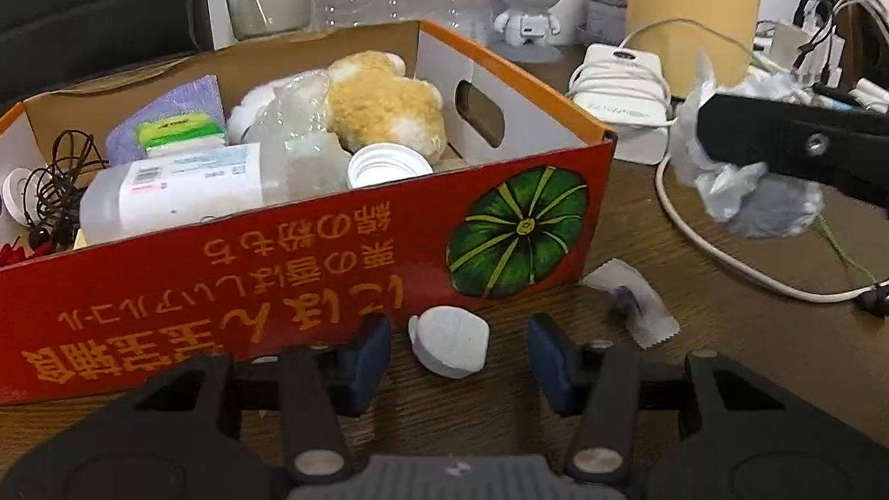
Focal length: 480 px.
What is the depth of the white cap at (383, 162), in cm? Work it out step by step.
Real span ≈ 3.8 cm
Endpoints: (347, 170), (422, 155)
Apparent span = √((422 − 347)² + (170 − 155)²) = 76 px
Distance from the camera = focal length × real span ÷ apparent span = 480 × 3.8 ÷ 76 = 24.0 cm
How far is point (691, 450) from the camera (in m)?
0.06
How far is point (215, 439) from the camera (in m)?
0.06
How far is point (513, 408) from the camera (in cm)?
15.6
